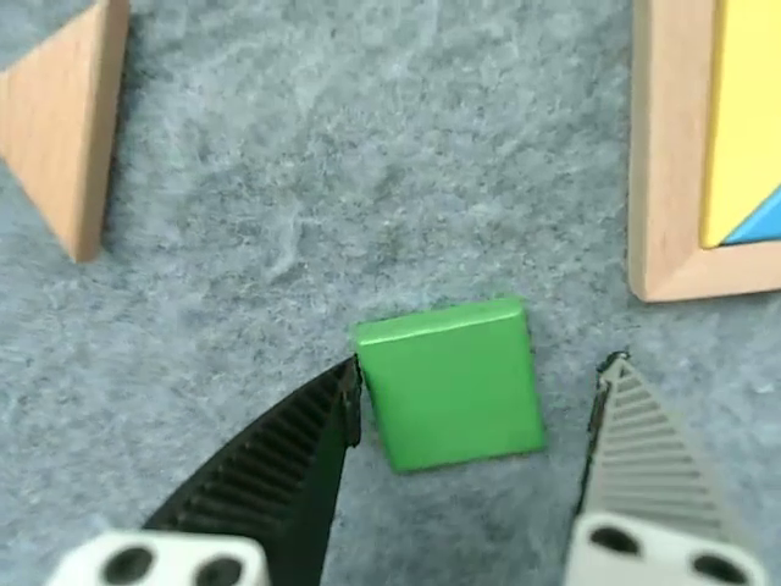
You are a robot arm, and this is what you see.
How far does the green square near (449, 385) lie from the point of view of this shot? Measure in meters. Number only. 0.12
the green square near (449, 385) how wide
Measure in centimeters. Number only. 3
